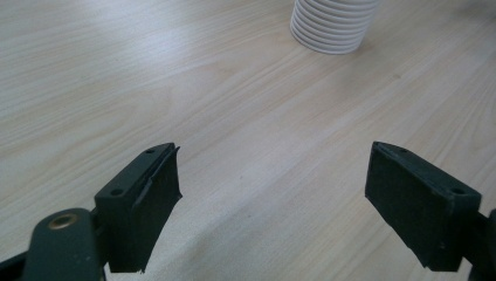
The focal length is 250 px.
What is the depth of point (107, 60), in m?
0.209
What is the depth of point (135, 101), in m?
0.188
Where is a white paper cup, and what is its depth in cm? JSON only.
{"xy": [329, 21], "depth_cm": 21.4}
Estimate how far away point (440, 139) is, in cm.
19.1
